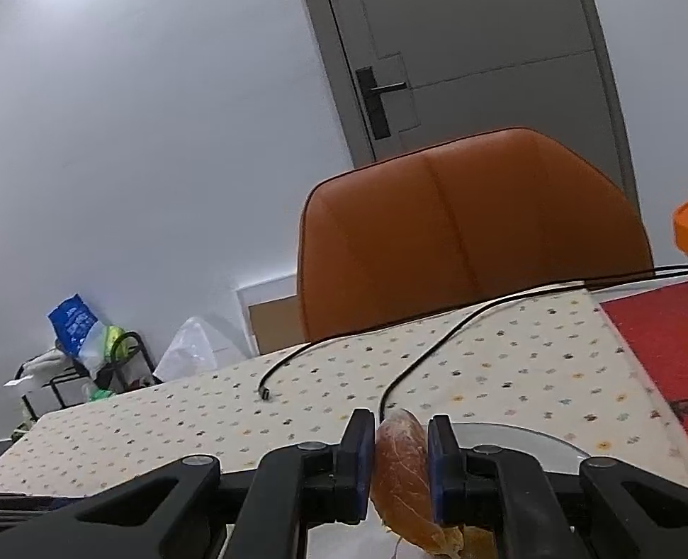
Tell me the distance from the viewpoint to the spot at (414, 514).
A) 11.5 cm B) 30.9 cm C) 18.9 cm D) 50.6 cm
A)
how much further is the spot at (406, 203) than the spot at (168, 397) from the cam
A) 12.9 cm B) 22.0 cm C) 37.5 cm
A)
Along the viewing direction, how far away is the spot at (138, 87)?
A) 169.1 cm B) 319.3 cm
A)
